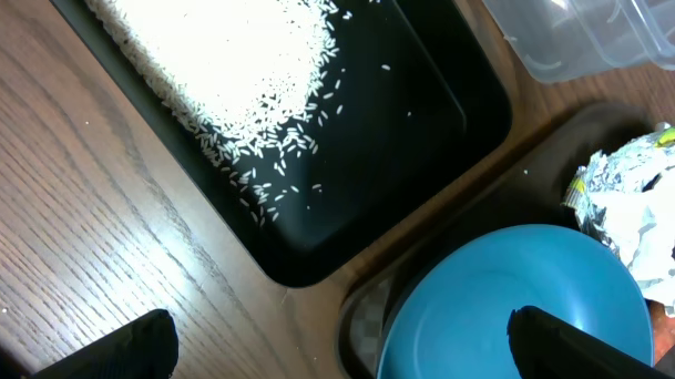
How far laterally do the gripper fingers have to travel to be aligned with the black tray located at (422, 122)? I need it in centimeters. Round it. 6 cm to the right
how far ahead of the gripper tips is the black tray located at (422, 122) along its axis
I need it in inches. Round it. 7 in
